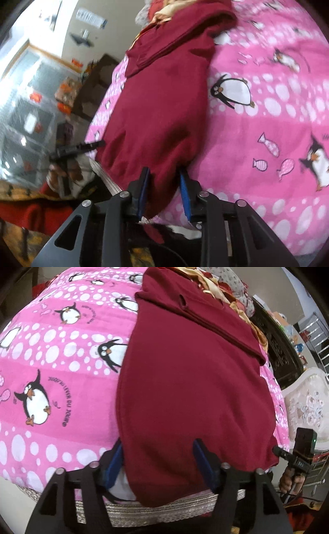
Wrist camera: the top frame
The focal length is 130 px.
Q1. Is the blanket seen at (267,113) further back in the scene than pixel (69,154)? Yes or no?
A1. no

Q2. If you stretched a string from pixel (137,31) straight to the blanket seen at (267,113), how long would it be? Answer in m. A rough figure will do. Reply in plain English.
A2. About 1.72 metres.

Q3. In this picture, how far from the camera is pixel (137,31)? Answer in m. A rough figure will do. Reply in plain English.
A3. 1.13 metres.

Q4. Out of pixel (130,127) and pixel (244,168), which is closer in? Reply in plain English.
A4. I'd say pixel (244,168).

